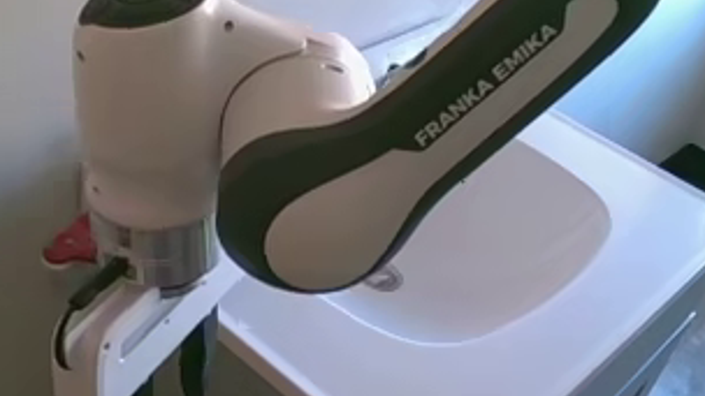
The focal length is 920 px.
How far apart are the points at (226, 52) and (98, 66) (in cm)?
6.9
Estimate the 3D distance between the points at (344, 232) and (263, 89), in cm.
10.4
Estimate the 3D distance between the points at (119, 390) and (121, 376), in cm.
1.0
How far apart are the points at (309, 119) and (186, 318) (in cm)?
22.5
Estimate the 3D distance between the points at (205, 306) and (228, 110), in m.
0.18
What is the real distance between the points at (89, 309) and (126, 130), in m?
0.12
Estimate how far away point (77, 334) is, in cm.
55.7
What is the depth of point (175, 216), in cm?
55.0
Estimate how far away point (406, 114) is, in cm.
44.2
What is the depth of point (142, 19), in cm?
48.0
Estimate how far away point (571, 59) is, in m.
0.44
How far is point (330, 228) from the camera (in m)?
0.46
